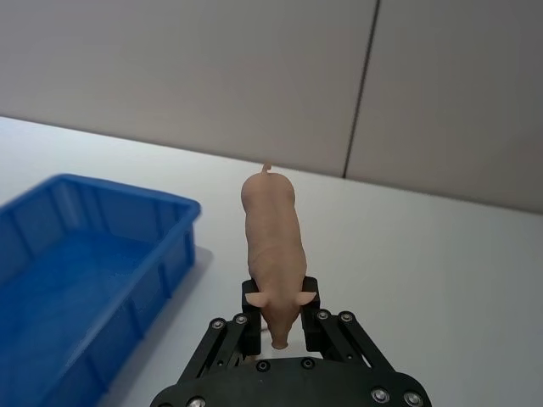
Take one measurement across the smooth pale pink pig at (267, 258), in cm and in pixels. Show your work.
Real size ≈ 2.9 cm
Edges: (247, 262), (304, 251)
Size in the image = √((304 − 247)² + (262 − 251)²) = 58 px
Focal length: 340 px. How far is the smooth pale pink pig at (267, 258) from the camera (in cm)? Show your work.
Depth = focal length × real size ÷ size in the image = 340 × 2.9 ÷ 58 = 17.0 cm
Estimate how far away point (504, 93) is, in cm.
41.5
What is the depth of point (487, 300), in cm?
34.4
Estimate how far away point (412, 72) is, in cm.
43.4
